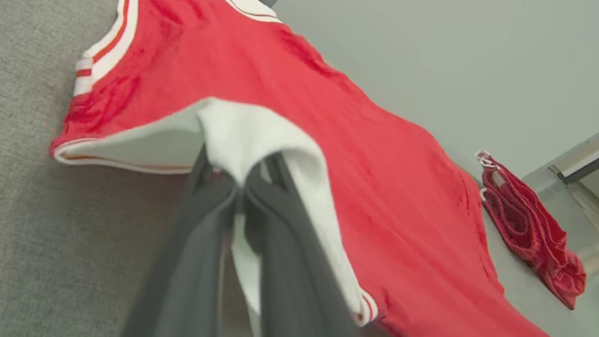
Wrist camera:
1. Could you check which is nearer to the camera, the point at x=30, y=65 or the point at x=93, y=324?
the point at x=93, y=324
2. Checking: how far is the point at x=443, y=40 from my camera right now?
about 86 cm
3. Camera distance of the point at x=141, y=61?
about 22 cm
